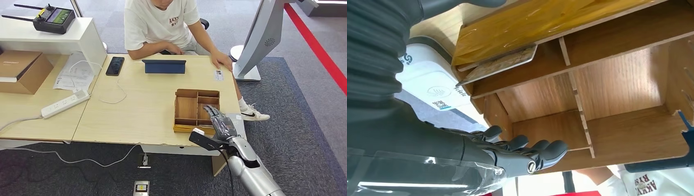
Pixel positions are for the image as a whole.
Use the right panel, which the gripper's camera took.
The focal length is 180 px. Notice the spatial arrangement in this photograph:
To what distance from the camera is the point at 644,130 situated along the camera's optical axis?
198 millimetres

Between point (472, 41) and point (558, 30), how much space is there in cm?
8.2

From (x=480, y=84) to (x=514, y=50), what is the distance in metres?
0.057

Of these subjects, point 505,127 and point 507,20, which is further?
point 505,127

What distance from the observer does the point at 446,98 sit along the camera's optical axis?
265mm

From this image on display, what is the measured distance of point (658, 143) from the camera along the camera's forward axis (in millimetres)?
186

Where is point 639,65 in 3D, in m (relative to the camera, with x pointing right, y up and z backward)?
(0.123, 0.035, -0.179)

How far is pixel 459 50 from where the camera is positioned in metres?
0.167

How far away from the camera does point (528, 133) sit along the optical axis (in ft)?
0.772

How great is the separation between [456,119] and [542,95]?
1.796 m

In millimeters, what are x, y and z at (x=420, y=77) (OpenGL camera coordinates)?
(-126, 29, -223)

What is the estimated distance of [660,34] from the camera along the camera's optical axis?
4.84 inches

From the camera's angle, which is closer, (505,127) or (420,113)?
(505,127)

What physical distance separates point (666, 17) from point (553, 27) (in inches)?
3.24

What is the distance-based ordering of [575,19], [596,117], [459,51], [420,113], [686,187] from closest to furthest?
1. [575,19]
2. [459,51]
3. [596,117]
4. [686,187]
5. [420,113]

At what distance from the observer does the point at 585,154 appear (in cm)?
20.9

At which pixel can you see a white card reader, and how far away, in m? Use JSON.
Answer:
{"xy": [431, 82], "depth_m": 0.232}

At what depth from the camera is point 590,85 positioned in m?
0.200
